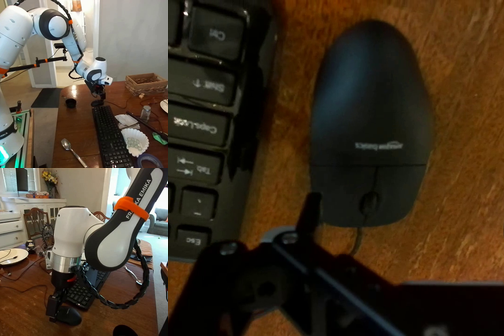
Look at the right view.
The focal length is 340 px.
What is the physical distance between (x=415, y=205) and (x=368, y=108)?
86 millimetres

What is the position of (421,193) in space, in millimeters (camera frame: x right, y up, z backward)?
(52, -15, -207)

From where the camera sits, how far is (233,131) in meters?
0.15

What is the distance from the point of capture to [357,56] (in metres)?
0.15

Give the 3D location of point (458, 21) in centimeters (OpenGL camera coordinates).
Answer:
(6.0, 7.2, -16.6)

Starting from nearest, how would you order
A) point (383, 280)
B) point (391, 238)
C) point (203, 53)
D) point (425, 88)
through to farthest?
point (383, 280) < point (203, 53) < point (425, 88) < point (391, 238)

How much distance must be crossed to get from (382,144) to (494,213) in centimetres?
11.5

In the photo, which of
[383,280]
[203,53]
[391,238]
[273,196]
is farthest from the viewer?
[391,238]

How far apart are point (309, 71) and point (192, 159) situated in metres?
0.07

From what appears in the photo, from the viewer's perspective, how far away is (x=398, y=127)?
152 mm

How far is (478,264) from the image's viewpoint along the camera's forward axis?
23.9cm

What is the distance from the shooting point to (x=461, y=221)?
0.722ft

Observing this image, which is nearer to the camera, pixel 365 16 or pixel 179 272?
pixel 365 16

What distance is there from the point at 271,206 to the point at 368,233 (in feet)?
0.21

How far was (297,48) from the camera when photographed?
162 millimetres

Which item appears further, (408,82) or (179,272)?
(179,272)

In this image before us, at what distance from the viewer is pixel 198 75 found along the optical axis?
0.14 meters

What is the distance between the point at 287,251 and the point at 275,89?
0.292 ft

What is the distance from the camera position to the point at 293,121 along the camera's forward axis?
0.18 meters

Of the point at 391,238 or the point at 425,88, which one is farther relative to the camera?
the point at 391,238

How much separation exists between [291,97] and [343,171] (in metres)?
0.05

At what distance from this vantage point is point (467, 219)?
220 mm

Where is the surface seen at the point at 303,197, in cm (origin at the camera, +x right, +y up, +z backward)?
(-1.8, -1.7, -19.6)
